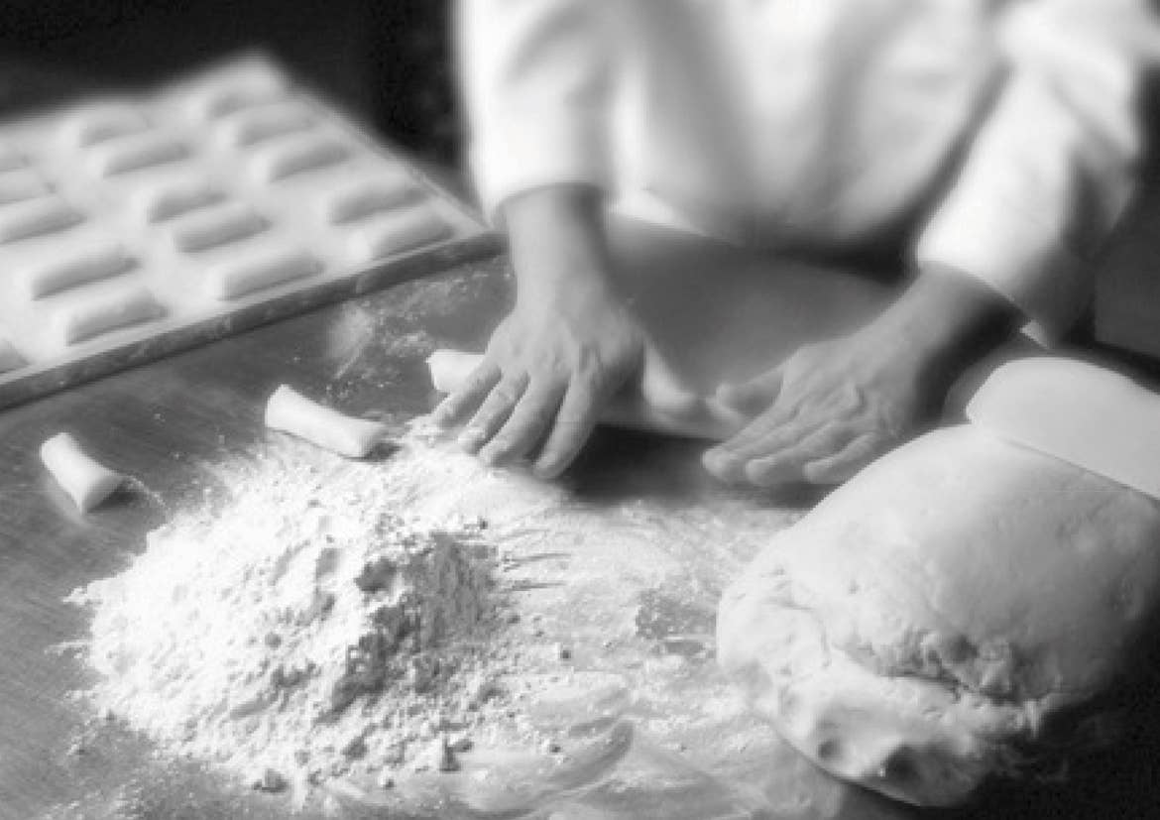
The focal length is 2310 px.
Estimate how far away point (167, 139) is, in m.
1.826
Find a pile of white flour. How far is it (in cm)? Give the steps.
Position in the image: (321, 619)
Edges: (84, 695), (558, 504)
Apparent size = sqrt((558 - 84)^2 + (695 - 504)^2) = 511 px
Actual size ≈ 28.8 cm
Depth = focal length * actual size / apparent size = 2310 * 28.8 / 511 = 130.2 cm
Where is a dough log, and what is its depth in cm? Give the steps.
Position in the image: (321, 424)
Edges: (266, 404), (377, 443)
Apparent size = sqrt((377 - 266)^2 + (443 - 404)^2) = 118 px
Actual size ≈ 7.6 cm
Depth = focal length * actual size / apparent size = 2310 * 7.6 / 118 = 148.8 cm
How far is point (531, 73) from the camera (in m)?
1.609
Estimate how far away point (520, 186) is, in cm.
159.3
